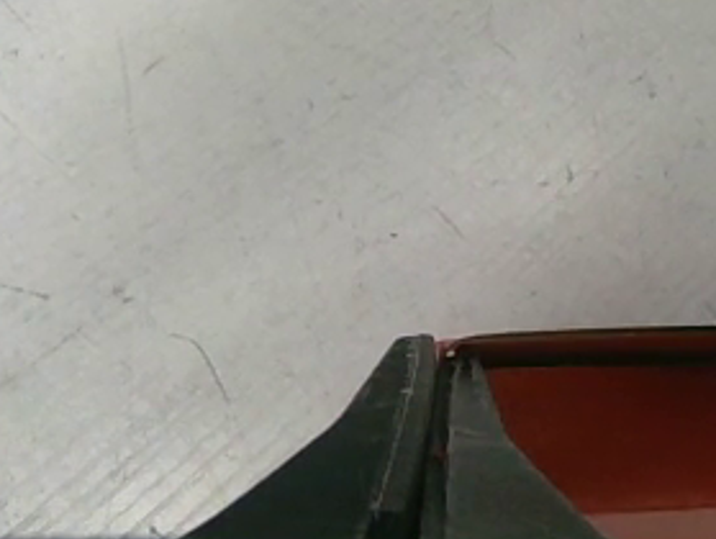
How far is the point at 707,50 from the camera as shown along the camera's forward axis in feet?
0.912

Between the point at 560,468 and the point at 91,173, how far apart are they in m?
0.139

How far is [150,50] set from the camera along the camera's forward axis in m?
0.259

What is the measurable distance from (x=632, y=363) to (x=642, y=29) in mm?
148

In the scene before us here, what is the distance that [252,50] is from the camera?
262 millimetres

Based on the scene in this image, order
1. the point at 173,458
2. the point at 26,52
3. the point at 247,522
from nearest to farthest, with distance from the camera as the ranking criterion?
the point at 247,522 < the point at 173,458 < the point at 26,52

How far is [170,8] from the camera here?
263mm

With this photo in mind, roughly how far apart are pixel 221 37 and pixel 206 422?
0.322 ft

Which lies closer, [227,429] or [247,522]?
[247,522]

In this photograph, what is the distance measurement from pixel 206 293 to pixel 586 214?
0.098 m

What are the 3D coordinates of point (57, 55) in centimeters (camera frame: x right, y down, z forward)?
(-7.3, -5.3, 25.5)

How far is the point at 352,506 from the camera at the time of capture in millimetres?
88

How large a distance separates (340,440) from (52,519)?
13.6cm

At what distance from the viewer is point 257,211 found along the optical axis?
0.814 feet

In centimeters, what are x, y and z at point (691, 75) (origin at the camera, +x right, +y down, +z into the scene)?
(9.4, -5.5, 27.5)

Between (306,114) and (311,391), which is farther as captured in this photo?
(306,114)

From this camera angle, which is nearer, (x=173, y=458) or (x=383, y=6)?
(x=173, y=458)

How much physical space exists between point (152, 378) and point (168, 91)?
0.237ft

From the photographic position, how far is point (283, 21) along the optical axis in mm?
265

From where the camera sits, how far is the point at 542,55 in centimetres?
27.1

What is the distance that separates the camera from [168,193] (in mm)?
247

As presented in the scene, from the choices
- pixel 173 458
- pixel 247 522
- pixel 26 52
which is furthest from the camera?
pixel 26 52

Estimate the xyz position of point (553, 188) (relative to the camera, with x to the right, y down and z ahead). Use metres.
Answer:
(0.051, -0.021, 0.259)
